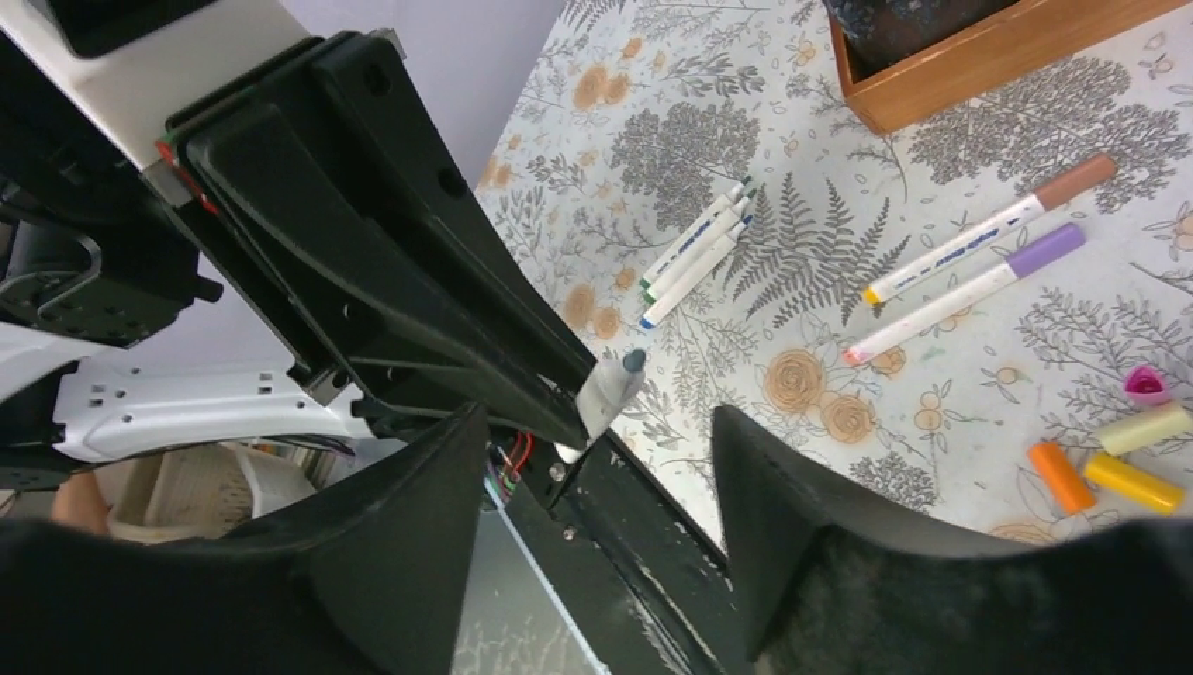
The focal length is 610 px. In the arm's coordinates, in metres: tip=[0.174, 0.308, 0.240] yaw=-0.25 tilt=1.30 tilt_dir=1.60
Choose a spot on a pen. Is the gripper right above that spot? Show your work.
Pen: at (1062, 239)
Where the gripper would land: (935, 475)
Gap right in the picture ≈ 0.074 m
Gap up in the picture ≈ 0.102 m
Picture right, in the arm's axes = (cos(yaw), sin(yaw)) = (cos(-0.25), sin(-0.25)) = (0.969, -0.247)
Picture up, in the arm's axes = (-sin(yaw), cos(yaw)) = (0.247, 0.969)
Move = gap right * picture right + gap up * picture up = 0.074 * (0.969, -0.247) + 0.102 * (0.247, 0.969) = (0.097, 0.081) m
Target = tip + move = (0.174, 0.308) + (0.097, 0.081) = (0.271, 0.389) m
Length of the move = sqrt(0.097^2 + 0.081^2) = 0.126 m
Lined up (within 0.02 m)? 0.126 >= 0.02, so no
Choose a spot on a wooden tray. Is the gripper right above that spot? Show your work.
Wooden tray: at (1041, 28)
Where the gripper would land: (935, 475)
Gap right in the picture ≈ 0.087 m
Gap up in the picture ≈ 0.200 m
Picture right, in the arm's axes = (cos(yaw), sin(yaw)) = (cos(-0.25), sin(-0.25)) = (0.969, -0.247)
Picture up, in the arm's axes = (-sin(yaw), cos(yaw)) = (0.247, 0.969)
Move = gap right * picture right + gap up * picture up = 0.087 * (0.969, -0.247) + 0.200 * (0.247, 0.969) = (0.134, 0.172) m
Target = tip + move = (0.174, 0.308) + (0.134, 0.172) = (0.308, 0.480) m
Length of the move = sqrt(0.134^2 + 0.172^2) = 0.218 m
Lined up (within 0.02 m)? 0.218 >= 0.02, so no
